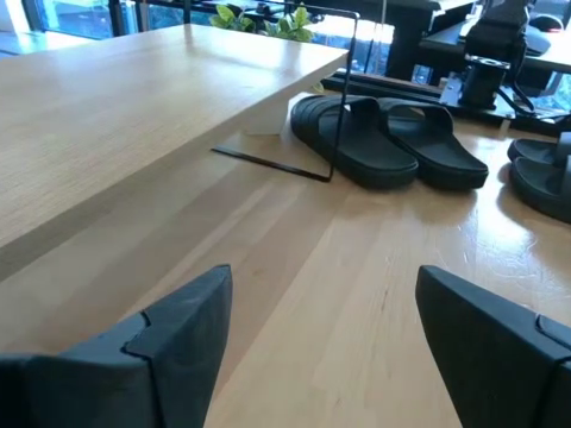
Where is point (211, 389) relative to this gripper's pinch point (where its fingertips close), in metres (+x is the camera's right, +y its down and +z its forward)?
(-0.029, 0.019, -0.023)

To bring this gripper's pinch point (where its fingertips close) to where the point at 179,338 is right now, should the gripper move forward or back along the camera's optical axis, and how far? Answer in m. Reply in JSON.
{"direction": "back", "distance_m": 0.043}

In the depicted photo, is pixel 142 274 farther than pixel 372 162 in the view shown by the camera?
No

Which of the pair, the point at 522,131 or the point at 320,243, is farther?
the point at 522,131

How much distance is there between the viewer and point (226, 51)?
0.352m

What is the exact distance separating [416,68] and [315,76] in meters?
0.908

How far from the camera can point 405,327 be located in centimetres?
28.5

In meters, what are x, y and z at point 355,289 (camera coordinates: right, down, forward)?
(0.057, 0.062, 0.316)

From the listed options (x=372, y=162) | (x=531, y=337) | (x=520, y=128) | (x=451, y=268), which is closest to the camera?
(x=531, y=337)

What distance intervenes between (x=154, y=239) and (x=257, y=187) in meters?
0.142

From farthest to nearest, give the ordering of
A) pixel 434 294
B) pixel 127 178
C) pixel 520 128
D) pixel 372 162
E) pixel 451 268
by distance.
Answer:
pixel 520 128
pixel 372 162
pixel 451 268
pixel 127 178
pixel 434 294

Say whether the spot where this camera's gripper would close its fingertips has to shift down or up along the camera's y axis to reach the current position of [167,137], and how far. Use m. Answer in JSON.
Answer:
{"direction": "up", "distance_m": 0.059}

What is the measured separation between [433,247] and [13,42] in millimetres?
3991

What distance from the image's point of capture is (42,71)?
0.269 meters

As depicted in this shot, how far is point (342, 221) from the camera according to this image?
1.315 feet

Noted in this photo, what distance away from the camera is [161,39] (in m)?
0.378

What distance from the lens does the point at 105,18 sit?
10.611 feet

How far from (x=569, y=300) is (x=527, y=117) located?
1.576ft

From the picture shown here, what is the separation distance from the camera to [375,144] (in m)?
0.504

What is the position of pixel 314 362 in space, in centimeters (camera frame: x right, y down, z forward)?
(2.0, 9.9, 25.7)

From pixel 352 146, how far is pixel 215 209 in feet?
0.646

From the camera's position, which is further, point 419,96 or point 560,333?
point 419,96

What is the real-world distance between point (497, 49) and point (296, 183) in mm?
441

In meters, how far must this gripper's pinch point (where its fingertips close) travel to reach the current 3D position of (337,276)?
0.223

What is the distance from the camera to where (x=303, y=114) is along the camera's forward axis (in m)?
0.556

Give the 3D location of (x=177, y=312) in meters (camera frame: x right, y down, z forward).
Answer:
(-0.021, 0.019, 0.074)

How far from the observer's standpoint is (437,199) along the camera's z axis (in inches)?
17.76
